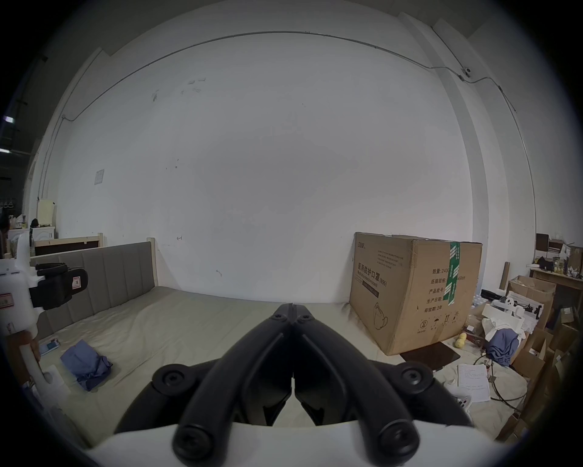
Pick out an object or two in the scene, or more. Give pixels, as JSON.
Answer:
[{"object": "crumpled blue short-sleeved shirt", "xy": [86, 366]}, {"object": "dark tablet", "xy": [430, 354]}]

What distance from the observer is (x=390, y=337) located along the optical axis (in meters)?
0.555

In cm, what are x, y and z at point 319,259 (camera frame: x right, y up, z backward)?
(18.9, -17.0, -113.3)

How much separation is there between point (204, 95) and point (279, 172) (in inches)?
40.61

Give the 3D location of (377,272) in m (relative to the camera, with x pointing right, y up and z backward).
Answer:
(0.429, -0.191, -0.781)

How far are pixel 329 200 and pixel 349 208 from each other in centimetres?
14.5

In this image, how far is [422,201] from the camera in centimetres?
110.2

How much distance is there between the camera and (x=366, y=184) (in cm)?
110.5

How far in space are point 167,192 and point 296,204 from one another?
100.7 cm

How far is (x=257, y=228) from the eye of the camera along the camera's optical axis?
3.675 ft

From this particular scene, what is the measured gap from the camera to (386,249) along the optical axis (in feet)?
2.340

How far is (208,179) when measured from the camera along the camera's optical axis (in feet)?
3.608

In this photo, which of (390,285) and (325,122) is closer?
(390,285)

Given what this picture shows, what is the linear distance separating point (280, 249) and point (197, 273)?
2.102 ft

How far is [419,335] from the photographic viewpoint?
0.524m

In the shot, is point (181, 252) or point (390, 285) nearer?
point (390, 285)

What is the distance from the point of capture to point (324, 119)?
3.555 feet
